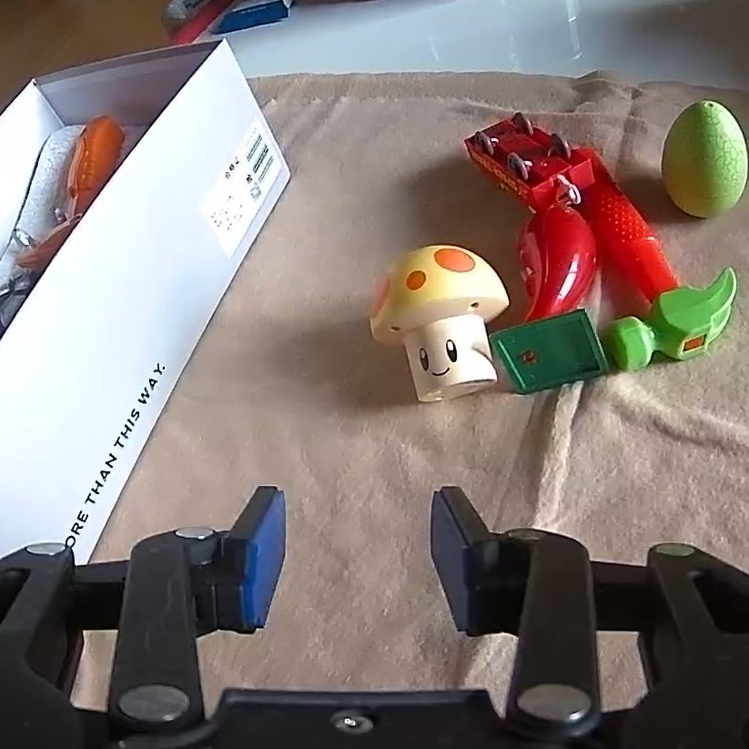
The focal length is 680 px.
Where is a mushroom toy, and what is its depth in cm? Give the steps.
Location: (434, 299)
Edges: (426, 400), (448, 246)
Size in the image = sqrt((448 - 426)^2 + (400 - 246)^2) = 156 px
Physical size ≈ 7.1 cm
Distance from the camera = focal length * physical size / size in the image = 680 * 7.1 / 156 = 30.9 cm
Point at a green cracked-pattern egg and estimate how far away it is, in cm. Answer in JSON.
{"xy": [703, 164], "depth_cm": 30.8}
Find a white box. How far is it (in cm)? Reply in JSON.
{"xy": [40, 448], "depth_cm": 30.2}
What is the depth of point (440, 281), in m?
0.295
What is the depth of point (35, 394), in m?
0.296
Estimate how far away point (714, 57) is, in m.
0.426
